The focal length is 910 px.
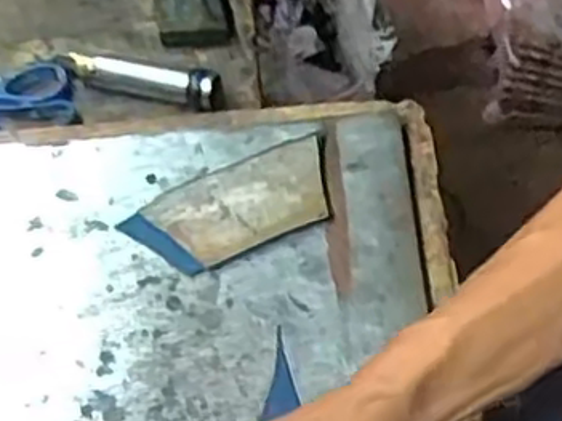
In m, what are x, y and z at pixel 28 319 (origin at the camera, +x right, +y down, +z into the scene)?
(-0.143, 0.063, 0.537)

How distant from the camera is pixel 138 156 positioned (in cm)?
60.8

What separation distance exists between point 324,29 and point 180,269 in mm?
693

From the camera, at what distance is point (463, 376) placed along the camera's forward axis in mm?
393

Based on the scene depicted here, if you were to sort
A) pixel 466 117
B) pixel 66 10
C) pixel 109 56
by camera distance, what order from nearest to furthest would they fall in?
pixel 109 56, pixel 66 10, pixel 466 117

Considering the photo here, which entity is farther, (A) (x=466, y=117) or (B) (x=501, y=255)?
(A) (x=466, y=117)

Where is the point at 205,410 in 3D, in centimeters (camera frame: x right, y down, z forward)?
(-4.0, 10.8, 49.3)

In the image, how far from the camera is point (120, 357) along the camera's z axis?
0.518m

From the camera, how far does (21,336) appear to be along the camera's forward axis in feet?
1.740

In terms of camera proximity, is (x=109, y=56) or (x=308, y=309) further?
(x=109, y=56)

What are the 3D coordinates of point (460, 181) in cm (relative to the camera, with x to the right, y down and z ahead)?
(36.5, -5.8, 183.1)

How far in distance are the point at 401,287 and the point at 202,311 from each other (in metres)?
0.116

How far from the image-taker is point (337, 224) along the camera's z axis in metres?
0.553

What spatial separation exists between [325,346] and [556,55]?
4.503 feet

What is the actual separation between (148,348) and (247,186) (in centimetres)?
11.9

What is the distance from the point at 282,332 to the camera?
0.519 meters

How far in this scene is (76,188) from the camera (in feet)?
1.953

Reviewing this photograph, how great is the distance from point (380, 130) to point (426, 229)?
8.1 centimetres

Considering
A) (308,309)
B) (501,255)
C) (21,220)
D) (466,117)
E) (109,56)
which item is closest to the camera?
(501,255)

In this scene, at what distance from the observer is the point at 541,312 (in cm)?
39.5

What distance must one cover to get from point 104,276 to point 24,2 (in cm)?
30.8

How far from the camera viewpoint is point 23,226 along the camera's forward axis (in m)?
0.578
